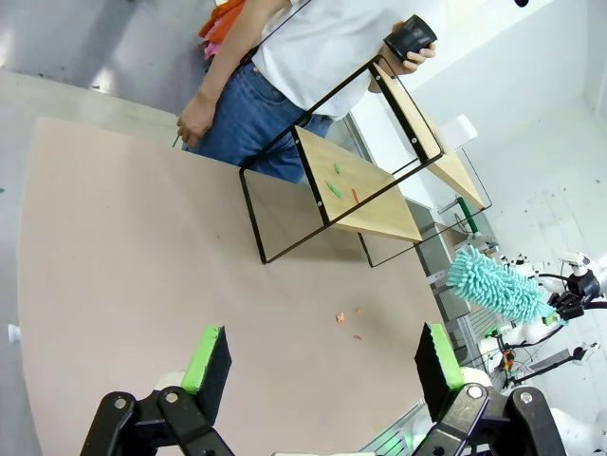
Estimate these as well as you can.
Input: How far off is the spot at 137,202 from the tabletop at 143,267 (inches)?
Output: roughly 4.1 inches
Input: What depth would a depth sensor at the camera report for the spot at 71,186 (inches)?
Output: roughly 15.6 inches
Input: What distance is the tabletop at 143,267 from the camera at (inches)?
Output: roughly 17.1 inches
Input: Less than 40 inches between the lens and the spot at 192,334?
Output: yes
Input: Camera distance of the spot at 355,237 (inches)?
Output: roughly 36.3 inches
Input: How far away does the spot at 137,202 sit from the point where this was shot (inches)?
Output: roughly 18.6 inches
